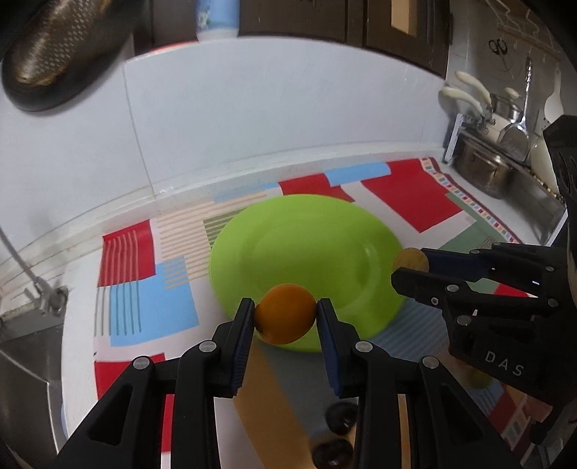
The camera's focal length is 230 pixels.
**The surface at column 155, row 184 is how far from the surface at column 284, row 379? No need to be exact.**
30 cm

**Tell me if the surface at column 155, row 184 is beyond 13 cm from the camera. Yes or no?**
Yes

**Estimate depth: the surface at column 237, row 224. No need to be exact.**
28 cm

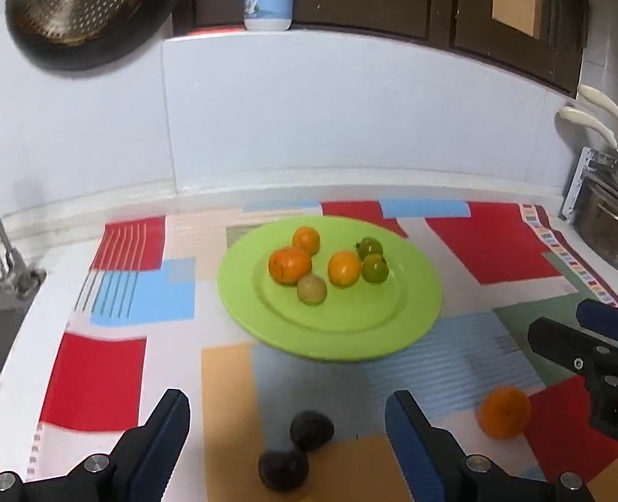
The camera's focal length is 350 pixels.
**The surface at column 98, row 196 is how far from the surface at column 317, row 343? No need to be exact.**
35 cm

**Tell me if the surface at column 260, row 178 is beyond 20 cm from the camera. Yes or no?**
Yes

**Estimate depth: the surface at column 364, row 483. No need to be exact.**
18 cm

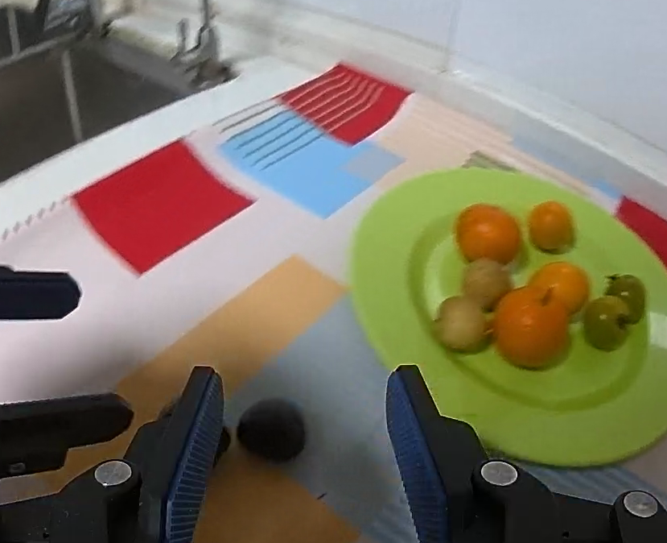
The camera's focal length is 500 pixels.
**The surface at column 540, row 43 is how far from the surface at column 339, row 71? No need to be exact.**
19 cm

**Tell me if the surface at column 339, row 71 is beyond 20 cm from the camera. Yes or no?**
Yes

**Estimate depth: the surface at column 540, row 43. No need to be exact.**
35 cm

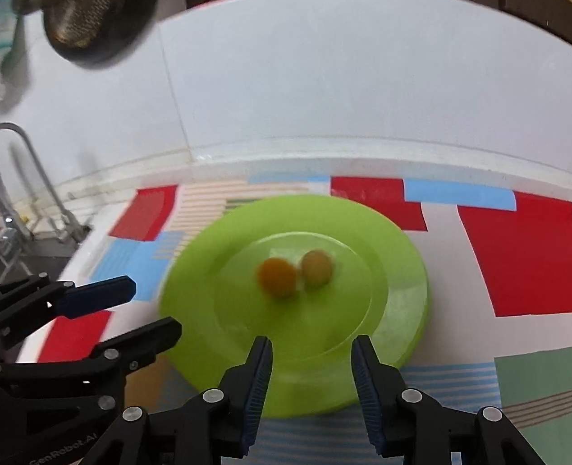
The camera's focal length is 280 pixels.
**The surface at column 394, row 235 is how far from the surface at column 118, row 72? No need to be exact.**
40 cm

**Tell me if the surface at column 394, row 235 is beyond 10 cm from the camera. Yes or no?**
Yes

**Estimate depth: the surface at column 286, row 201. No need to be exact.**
29 cm

